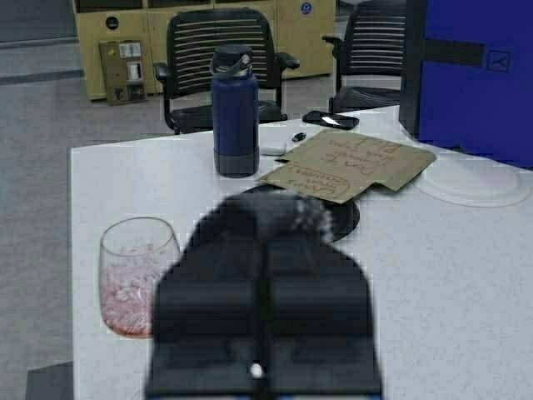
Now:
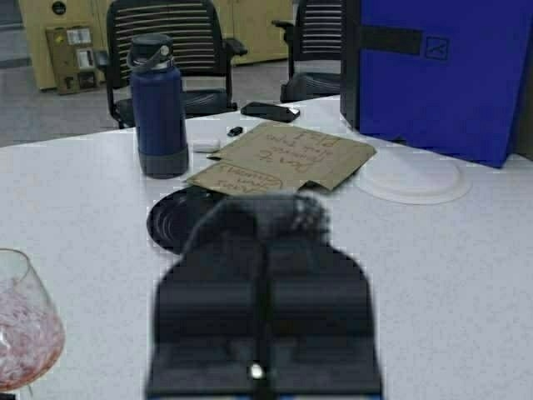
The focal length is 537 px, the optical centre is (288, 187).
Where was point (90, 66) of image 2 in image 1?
[139, 78]
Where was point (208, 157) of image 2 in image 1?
[275, 159]
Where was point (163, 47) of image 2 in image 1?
[244, 56]
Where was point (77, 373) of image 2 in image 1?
hidden
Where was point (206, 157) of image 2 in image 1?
[273, 159]
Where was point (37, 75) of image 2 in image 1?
[88, 86]
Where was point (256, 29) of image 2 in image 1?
[299, 45]
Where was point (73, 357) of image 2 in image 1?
hidden
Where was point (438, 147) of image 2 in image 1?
[492, 154]
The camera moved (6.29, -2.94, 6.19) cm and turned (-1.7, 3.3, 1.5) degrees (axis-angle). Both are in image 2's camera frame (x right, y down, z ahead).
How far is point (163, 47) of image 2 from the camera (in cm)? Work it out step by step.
Match in image 1: (244, 56)
Lens distortion: small
With the camera's turn undone = (244, 56) rotated by (1.7, -3.3, -1.5) degrees = (209, 40)
Disparity in x = 209 - 163 = 46 px
Pixels from centre = 209 - 288 = -79 px
Depth = (focal length * move right - pixels from centre * move ahead) / disparity = (537 * 6.29 - (-79) * 6.19) / 46 = (3377.73 - (-489.01)) / 46 = 3866.74 / 46 = 84.1 cm
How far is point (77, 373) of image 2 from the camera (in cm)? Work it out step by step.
Match in image 1: hidden, so can't triangulate
Estimated depth ~ 56.2 cm
